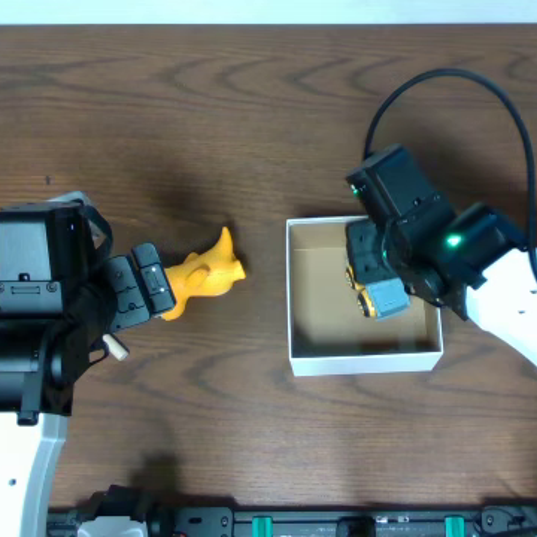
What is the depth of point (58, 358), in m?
0.443
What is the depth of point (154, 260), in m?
0.632
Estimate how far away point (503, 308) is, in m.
0.497
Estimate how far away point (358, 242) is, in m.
0.698
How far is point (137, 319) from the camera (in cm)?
61.6
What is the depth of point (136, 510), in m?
0.692
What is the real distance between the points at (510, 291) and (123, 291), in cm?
33.5
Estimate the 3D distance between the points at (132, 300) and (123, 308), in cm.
1.1
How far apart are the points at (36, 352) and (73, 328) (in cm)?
4.3
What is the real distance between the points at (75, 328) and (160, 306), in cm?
16.3
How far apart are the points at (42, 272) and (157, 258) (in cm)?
16.0
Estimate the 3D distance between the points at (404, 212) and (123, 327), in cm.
27.2
